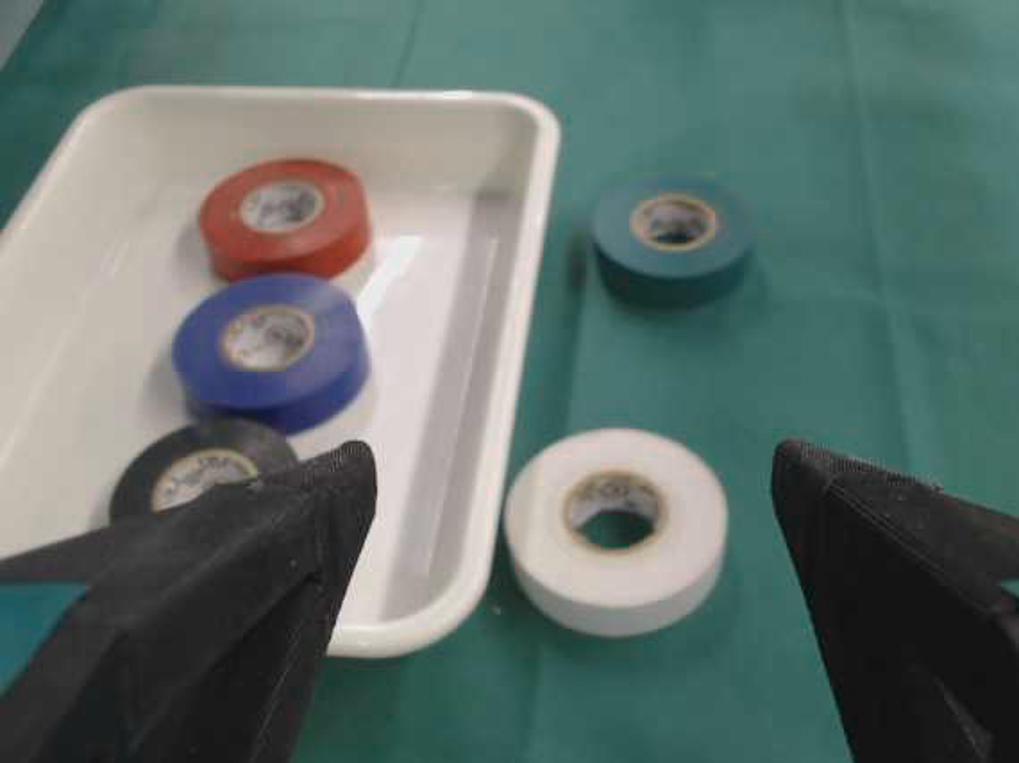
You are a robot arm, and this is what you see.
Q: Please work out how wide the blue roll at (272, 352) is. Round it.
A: 8 cm
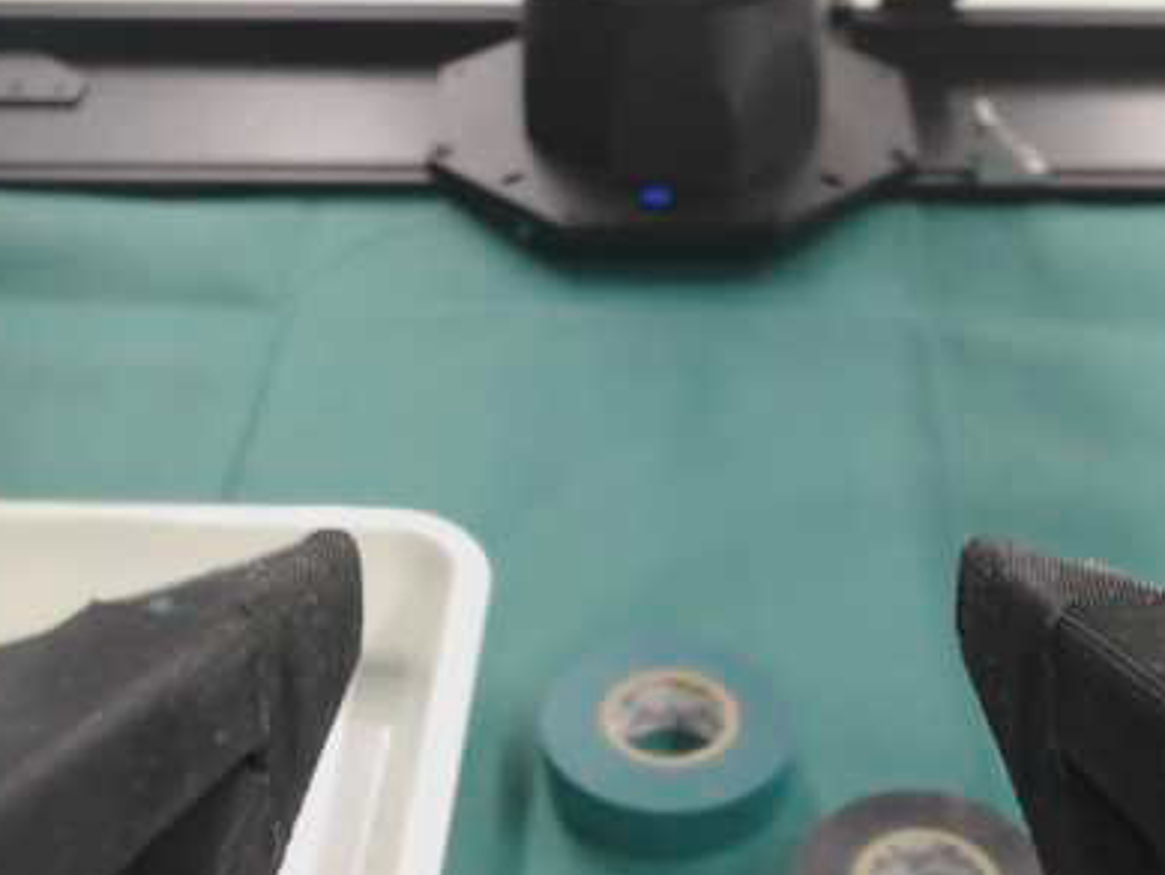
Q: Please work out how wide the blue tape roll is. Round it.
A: 7 cm
